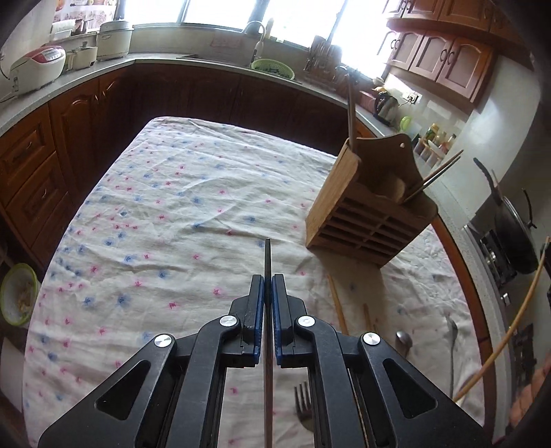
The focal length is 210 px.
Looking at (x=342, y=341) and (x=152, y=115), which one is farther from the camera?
(x=152, y=115)

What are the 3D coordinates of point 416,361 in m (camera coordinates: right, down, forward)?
(0.221, 0.197, 0.202)

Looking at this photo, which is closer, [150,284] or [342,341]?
[342,341]

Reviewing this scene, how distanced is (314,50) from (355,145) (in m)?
1.534

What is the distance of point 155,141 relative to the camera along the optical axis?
13.70 inches

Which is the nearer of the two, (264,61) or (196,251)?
(196,251)

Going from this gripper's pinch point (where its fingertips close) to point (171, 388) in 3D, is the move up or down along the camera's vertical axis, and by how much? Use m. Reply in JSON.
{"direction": "down", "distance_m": 0.023}

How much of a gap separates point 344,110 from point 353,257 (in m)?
1.208

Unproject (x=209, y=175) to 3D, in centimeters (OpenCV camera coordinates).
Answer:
(-8.8, -7.9, 32.2)

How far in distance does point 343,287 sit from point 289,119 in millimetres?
1213

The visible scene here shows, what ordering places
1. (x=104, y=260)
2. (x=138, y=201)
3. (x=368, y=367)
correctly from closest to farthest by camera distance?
(x=368, y=367)
(x=104, y=260)
(x=138, y=201)

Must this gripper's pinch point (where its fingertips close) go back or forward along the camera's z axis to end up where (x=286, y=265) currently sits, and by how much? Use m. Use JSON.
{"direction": "forward", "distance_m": 0.124}

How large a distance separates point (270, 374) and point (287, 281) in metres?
0.143

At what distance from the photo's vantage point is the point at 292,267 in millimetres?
255

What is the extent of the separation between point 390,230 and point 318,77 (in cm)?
156.5

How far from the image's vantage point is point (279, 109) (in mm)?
1165

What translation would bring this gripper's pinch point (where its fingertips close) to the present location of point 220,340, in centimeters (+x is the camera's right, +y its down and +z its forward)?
(-1.6, 0.8, -6.0)

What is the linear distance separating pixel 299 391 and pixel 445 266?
1.558 feet

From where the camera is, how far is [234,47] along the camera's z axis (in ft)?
3.962

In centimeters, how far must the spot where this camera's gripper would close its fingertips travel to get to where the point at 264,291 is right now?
1.0

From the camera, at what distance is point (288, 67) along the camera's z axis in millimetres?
1204

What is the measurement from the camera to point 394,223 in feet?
0.776

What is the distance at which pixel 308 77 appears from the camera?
1308 millimetres

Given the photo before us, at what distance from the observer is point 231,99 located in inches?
43.57

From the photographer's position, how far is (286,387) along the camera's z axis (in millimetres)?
158

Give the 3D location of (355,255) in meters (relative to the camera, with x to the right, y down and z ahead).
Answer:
(0.133, 0.042, 0.290)

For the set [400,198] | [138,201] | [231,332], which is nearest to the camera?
[231,332]
